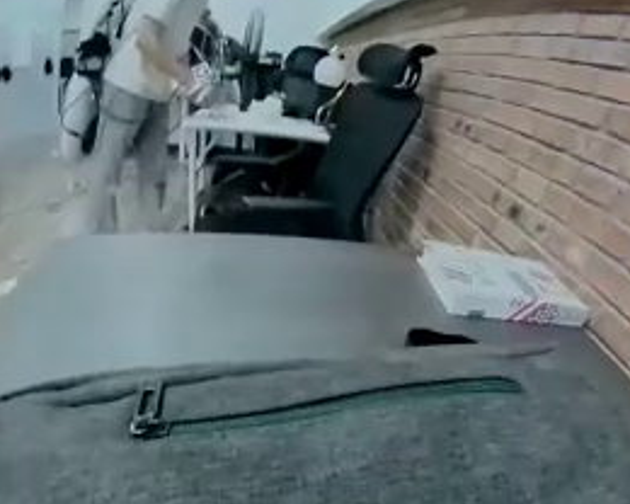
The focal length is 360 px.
Operator: Where along the depth axis is point [522, 238], counting from the camera? (in millimetres)
Robot: 693 millimetres
Operator: I want to know how far point [371, 170] is from the camera. (in millimetres)
Robot: 1195 millimetres
Operator: In terms of distance from the camera, does point [573, 243] exceed point [539, 316]?
Robot: yes
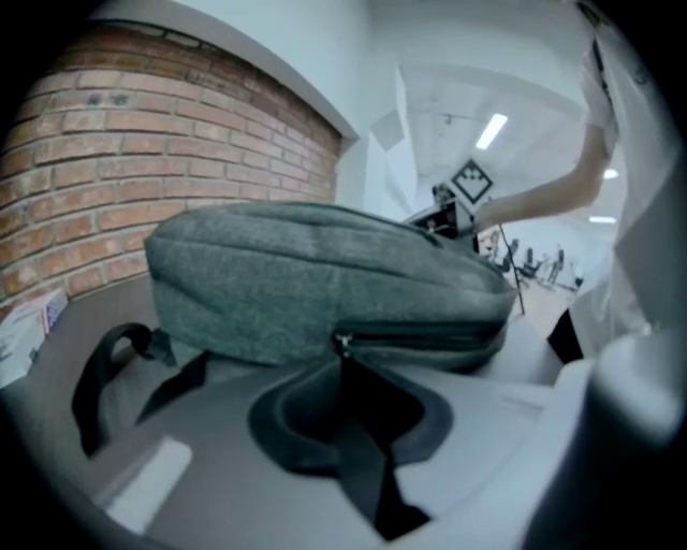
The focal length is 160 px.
Operator: Where along the depth axis is point [338, 271], counting from the camera? (in millimetres)
Robot: 96 millimetres
Operator: I want to know how far the zipper track at [429, 342] is from the camera. (in millimetres)
Robot: 115 millimetres
Operator: In terms of distance from the camera, does point [288, 131] exceed point [278, 273]?
Robot: yes
